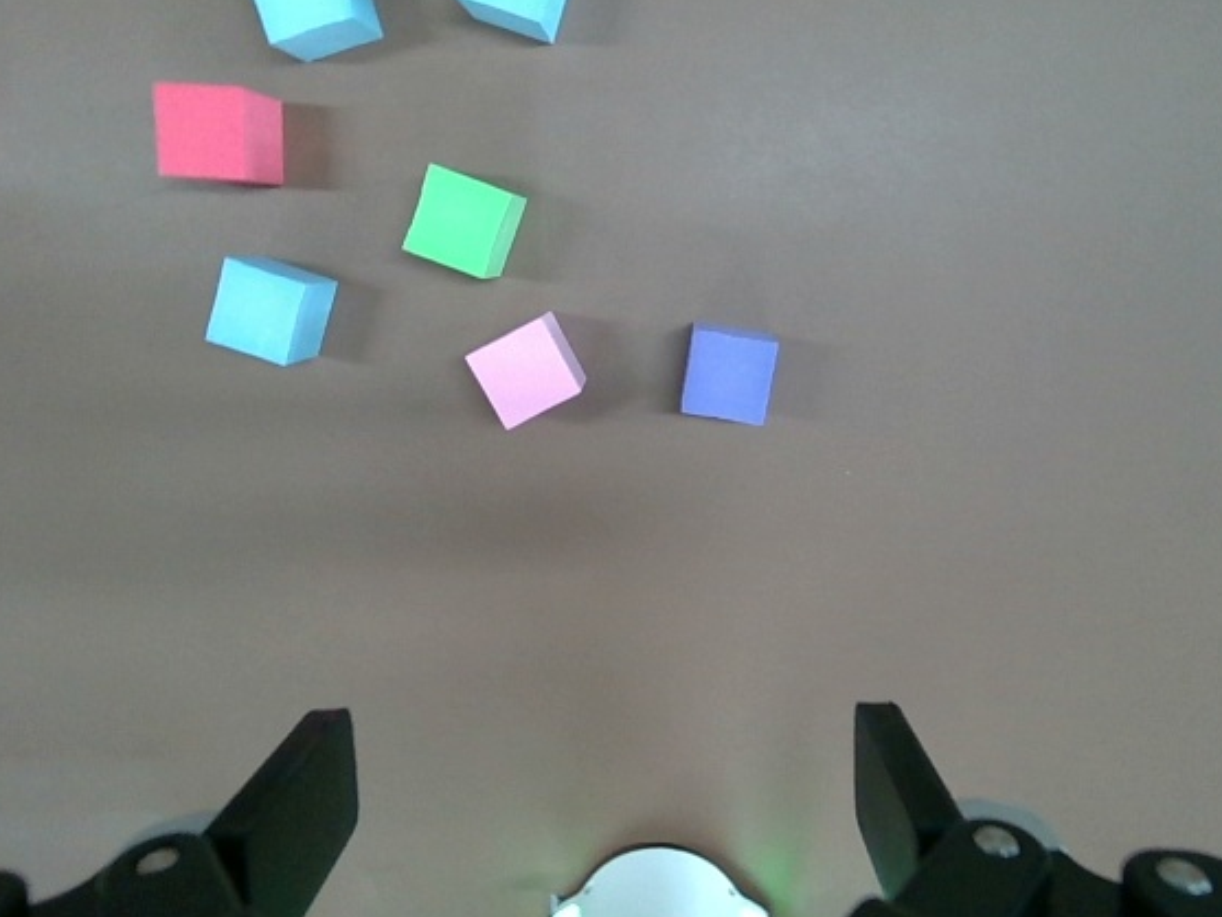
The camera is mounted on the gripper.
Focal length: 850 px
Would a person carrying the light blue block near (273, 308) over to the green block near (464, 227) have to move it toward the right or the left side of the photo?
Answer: Right
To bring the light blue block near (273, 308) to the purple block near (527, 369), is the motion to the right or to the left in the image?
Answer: Right
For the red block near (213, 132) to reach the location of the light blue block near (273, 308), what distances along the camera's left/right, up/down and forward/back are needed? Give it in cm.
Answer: 2.9 cm to the right; 11.4 cm down; 2.6 cm forward
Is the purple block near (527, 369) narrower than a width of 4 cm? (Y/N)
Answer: N
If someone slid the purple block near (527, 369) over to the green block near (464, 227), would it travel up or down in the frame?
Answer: Up
